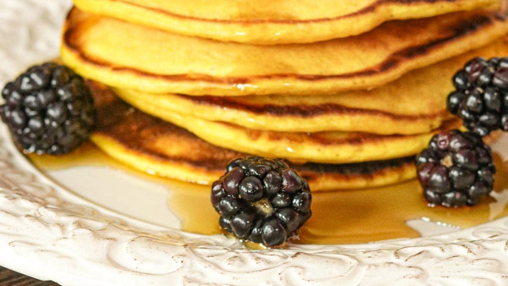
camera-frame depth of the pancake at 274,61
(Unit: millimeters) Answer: 320 mm
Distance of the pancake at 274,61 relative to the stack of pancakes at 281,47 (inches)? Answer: 0.2 in
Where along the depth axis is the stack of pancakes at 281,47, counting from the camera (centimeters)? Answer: 32.4 cm
